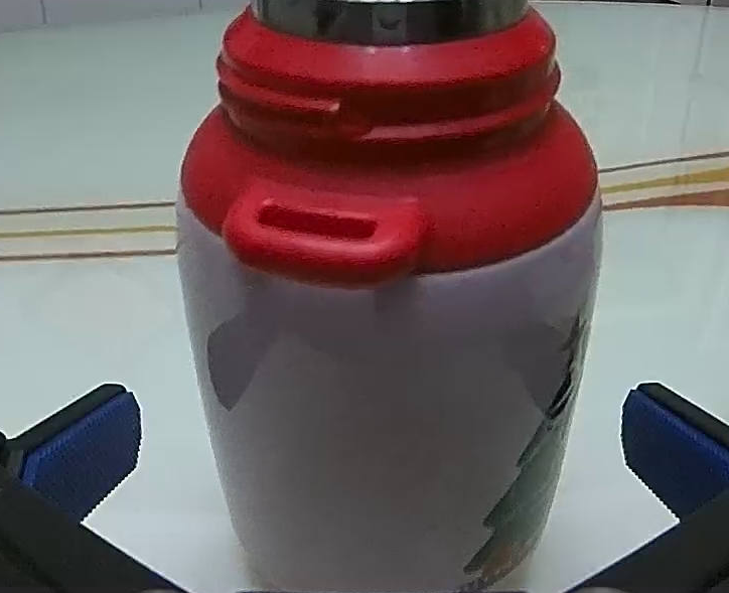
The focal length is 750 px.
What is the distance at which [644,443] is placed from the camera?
0.129m

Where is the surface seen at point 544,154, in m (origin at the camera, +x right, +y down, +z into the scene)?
(0.027, -0.021, 0.111)

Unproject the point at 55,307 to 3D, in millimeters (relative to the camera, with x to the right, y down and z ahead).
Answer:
(-116, 6, 268)

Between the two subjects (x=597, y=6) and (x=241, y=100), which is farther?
(x=597, y=6)

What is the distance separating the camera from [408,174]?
0.336ft

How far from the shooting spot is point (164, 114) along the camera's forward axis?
40.8 cm

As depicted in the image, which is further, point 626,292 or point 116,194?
point 116,194

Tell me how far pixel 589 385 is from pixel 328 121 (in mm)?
167

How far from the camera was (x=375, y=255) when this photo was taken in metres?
0.096

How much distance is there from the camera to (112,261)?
292 millimetres

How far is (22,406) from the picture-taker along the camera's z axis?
22.8 centimetres

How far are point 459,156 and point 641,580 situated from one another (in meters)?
0.062

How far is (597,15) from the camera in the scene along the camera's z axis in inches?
21.95

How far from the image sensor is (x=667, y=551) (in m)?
0.072

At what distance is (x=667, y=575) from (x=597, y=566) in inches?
4.96

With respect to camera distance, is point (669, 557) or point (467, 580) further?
point (467, 580)

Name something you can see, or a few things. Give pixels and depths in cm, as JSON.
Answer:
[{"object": "uncapped bottle", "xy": [390, 280], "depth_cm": 10.0}]

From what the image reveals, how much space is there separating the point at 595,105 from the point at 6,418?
13.74 inches
